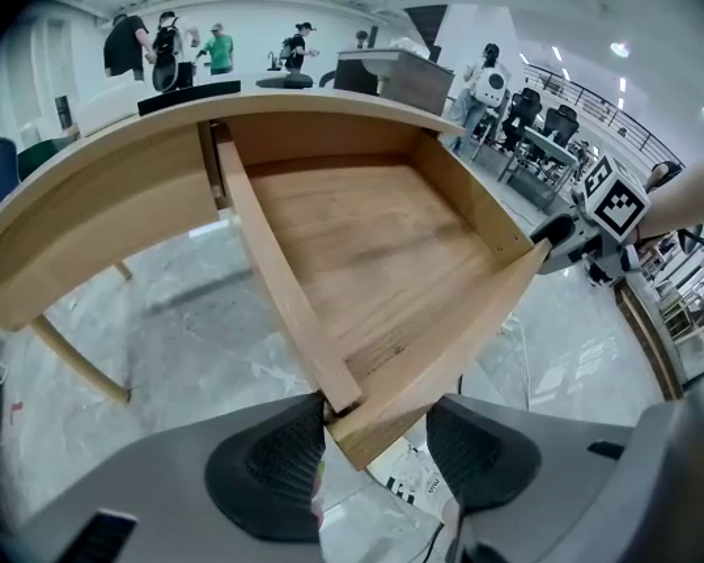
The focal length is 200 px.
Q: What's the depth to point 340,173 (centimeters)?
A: 27.0 cm
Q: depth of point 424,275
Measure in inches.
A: 8.6 in
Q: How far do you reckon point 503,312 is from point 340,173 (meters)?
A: 0.266 m
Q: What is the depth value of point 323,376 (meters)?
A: 0.090 m
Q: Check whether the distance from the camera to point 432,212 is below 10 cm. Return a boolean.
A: False
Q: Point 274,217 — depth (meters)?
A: 0.206 m
